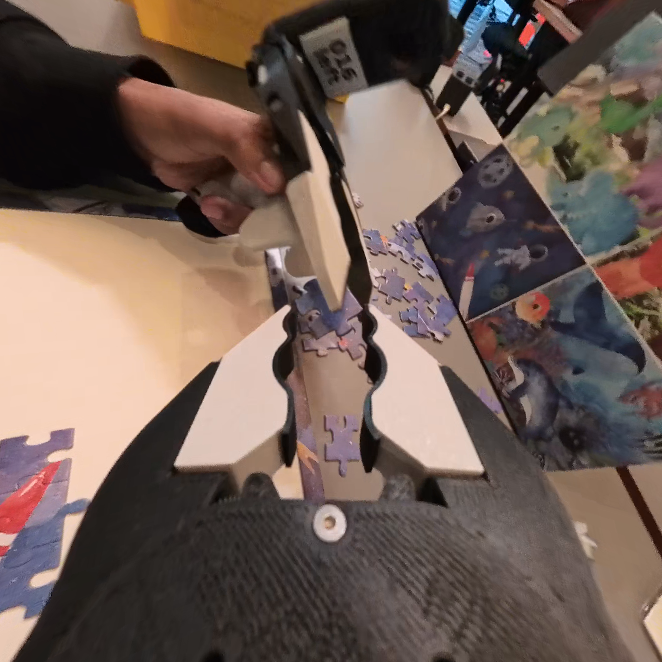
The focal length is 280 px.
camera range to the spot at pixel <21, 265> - 18.7 centimeters
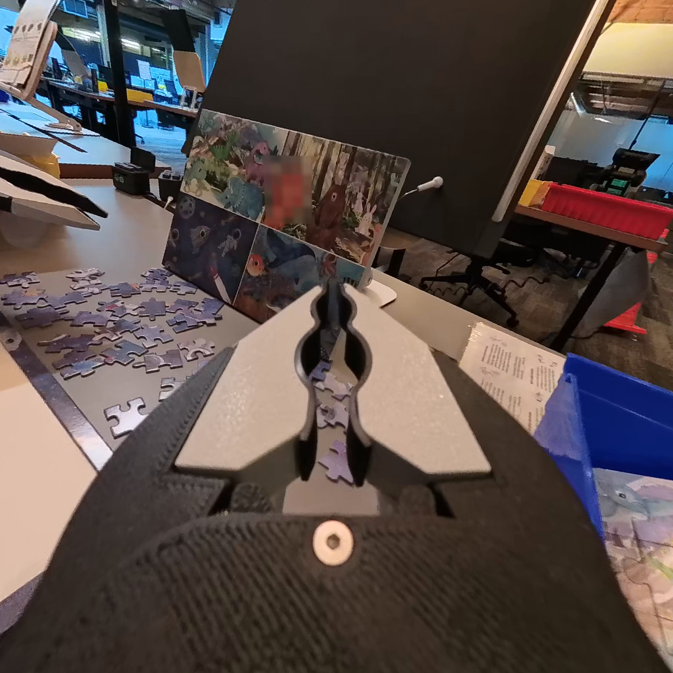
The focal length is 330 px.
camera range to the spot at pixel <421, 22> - 31.8 centimeters
